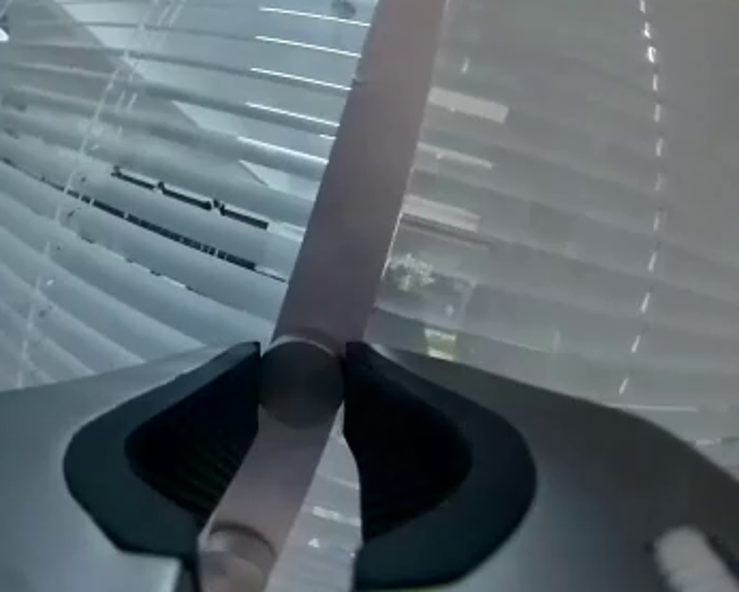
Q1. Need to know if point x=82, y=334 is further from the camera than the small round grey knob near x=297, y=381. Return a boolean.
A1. True

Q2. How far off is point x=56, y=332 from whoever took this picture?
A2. 14 centimetres

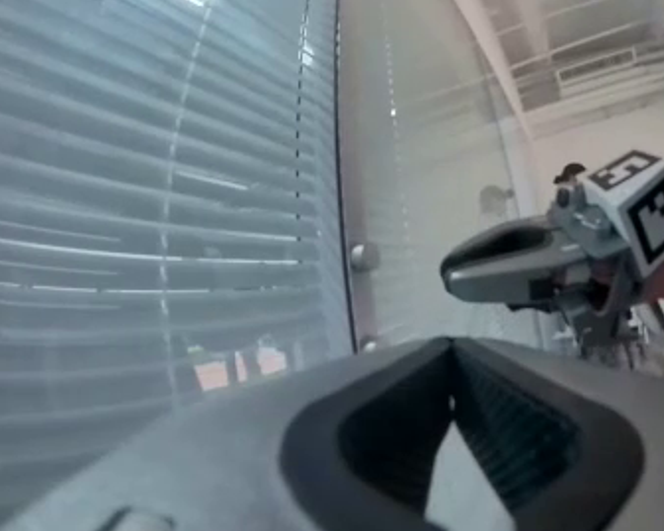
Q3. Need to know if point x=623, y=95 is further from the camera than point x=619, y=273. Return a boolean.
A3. True

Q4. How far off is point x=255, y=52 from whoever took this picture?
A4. 26 centimetres

